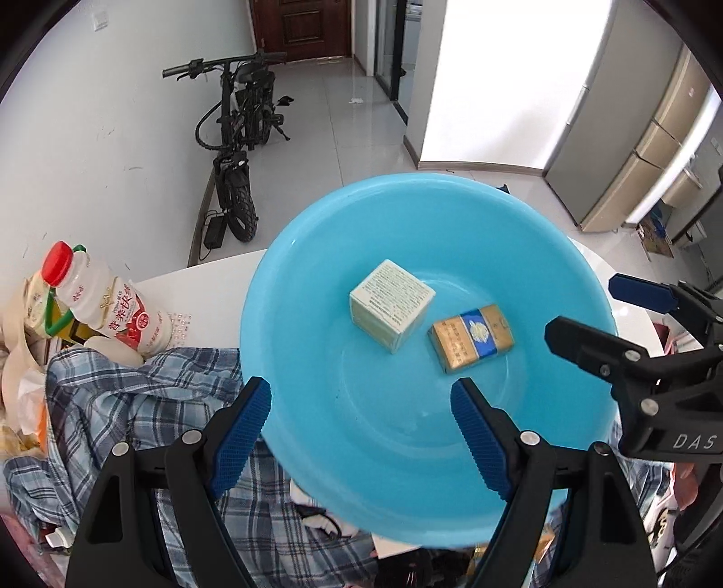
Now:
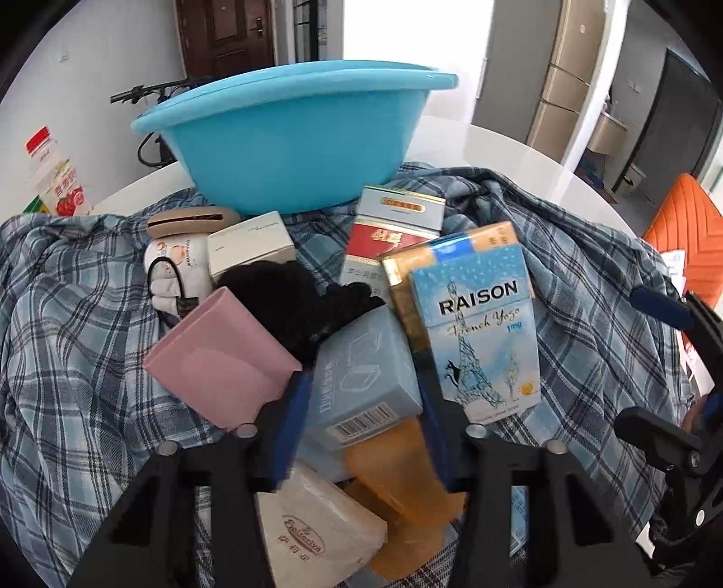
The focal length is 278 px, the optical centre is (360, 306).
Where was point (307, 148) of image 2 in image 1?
[469, 487]
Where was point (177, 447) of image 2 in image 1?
on the gripper
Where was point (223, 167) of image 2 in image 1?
[388, 476]
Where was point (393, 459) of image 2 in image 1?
out of view
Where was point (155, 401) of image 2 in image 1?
[313, 575]
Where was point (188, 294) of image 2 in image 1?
[344, 535]
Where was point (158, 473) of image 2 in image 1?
on the gripper
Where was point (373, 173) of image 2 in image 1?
hidden
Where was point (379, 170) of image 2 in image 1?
hidden
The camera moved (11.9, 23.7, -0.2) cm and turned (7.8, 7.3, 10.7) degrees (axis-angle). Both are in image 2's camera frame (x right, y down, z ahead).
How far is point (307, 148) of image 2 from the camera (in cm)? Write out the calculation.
Match in image 1: (469, 487)
Lens distortion: too large to triangulate
Depth ≈ 15.3 cm
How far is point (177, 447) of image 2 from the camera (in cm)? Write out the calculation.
Match in image 1: it moves with the camera, so can't triangulate
Depth ≈ 6.2 cm
